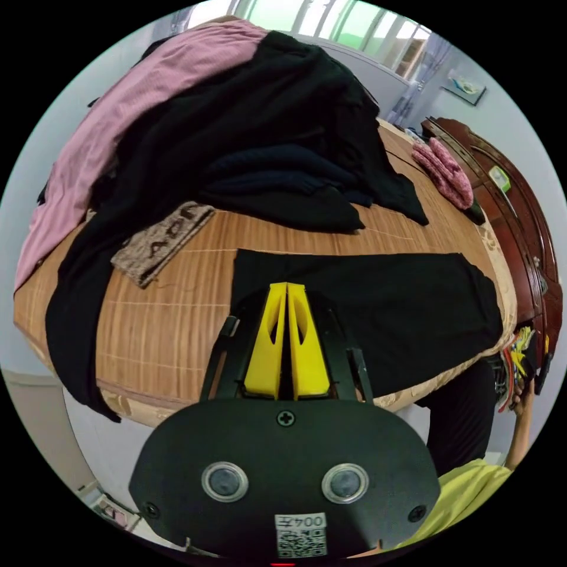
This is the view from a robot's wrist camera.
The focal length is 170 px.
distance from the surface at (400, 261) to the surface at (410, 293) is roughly 0.056 m
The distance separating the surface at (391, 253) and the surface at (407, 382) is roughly 0.216 m.
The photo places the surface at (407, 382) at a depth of 0.184 m.
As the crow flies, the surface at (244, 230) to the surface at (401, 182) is 0.476 m.
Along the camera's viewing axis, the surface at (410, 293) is 0.223 m out.
